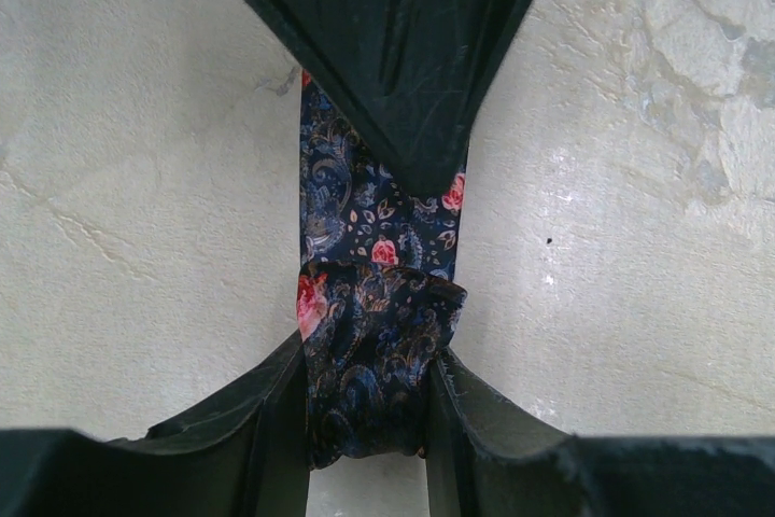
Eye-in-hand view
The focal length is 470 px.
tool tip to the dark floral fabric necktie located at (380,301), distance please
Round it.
0.03 m
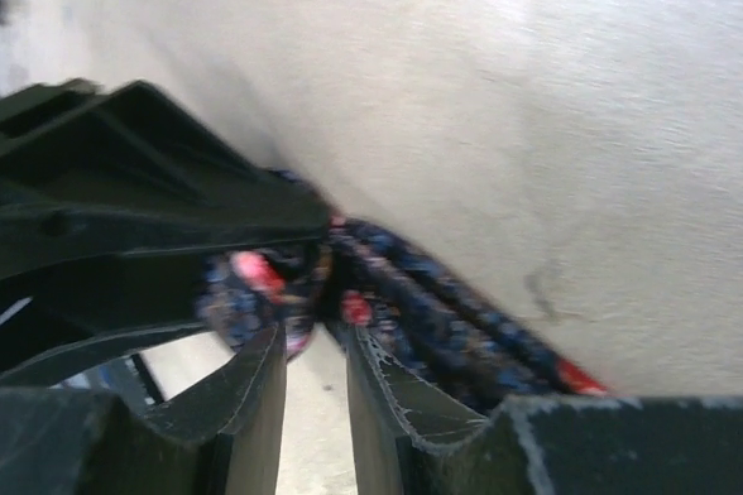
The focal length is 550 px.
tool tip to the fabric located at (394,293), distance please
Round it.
0.03 m
